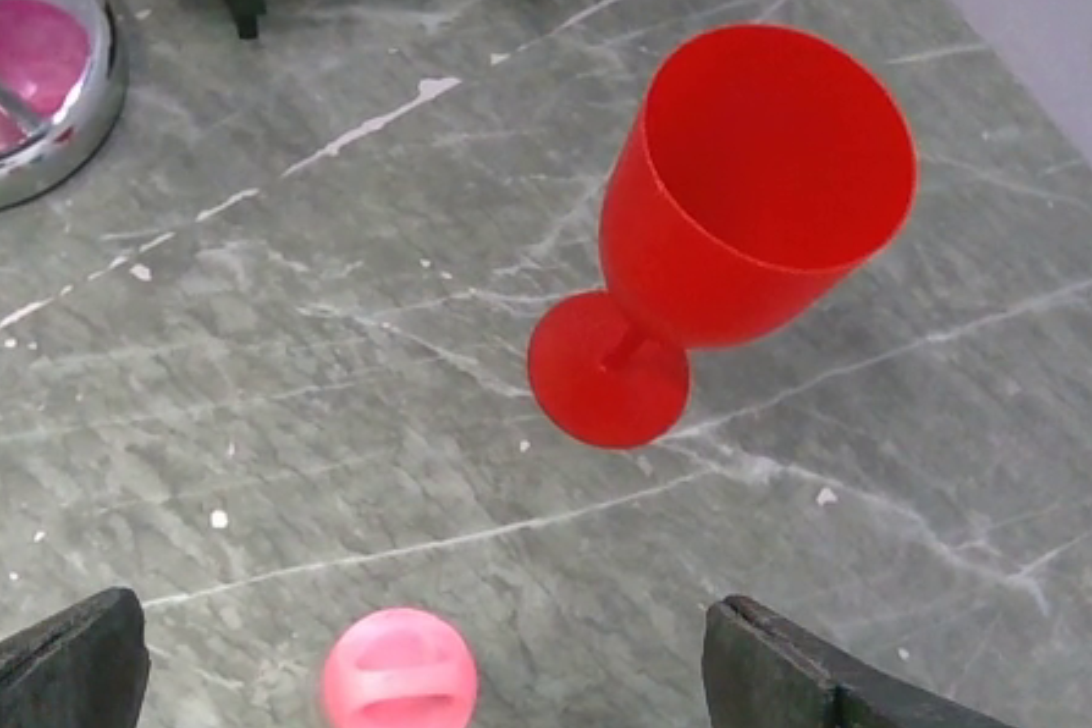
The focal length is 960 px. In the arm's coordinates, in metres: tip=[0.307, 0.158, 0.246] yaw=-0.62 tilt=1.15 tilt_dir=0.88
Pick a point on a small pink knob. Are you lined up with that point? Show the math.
Small pink knob: pixel (401, 685)
Spot straight below the gripper: (381, 664)
Gap right in the image ≈ 0.005 m
Gap up in the image ≈ -0.005 m
Image right, in the arm's axes = (cos(yaw), sin(yaw)) = (cos(-0.62), sin(-0.62)) = (0.814, -0.581)
Image up, in the arm's axes = (-sin(yaw), cos(yaw)) = (0.581, 0.814)
Move = gap right × image right + gap up × image up = 0.005 × (0.814, -0.581) + (-0.005) × (0.581, 0.814) = (0.001, -0.007) m
New position = tip + move = (0.307, 0.158) + (0.001, -0.007) = (0.308, 0.151) m
Distance to move = √(0.001² + (-0.007)²) = 0.007 m
Lined up (within 0.02 m)? 0.007 < 0.02, so yes
